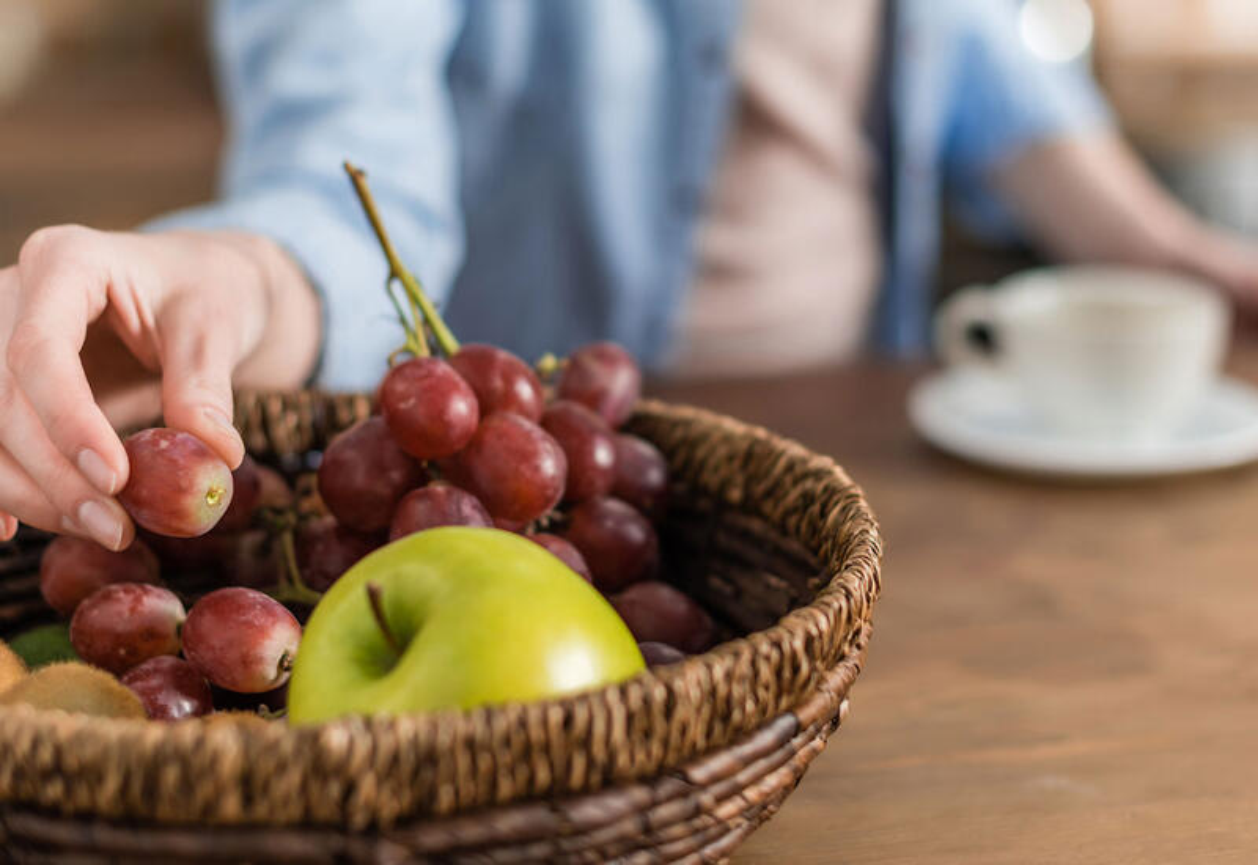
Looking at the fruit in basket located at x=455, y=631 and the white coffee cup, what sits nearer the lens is the fruit in basket.
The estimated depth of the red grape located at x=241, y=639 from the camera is 17 inches.
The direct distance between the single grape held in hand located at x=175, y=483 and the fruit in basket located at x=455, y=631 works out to 4 inches.
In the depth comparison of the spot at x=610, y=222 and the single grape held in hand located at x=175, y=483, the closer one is the single grape held in hand located at x=175, y=483.
